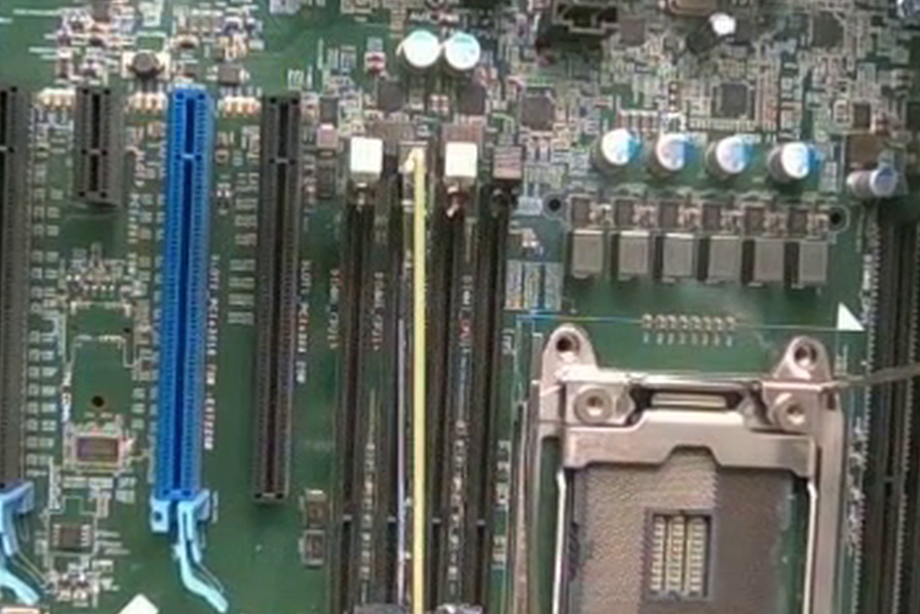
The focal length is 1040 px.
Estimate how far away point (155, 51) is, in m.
0.236
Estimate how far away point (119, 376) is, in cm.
23.9
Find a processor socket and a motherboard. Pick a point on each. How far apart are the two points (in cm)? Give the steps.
Processor socket: at (677, 491), depth: about 24.0 cm
Motherboard: at (323, 268), depth: about 23.9 cm
Offset across the image: about 9.7 cm
Depth offset = 24.0 - 23.9 = 0.1 cm
Total distance = sqrt(offset across the image^2 + depth offset^2) = sqrt(9.7^2 + 0.1^2) = 9.7 cm
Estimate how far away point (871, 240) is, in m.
0.243
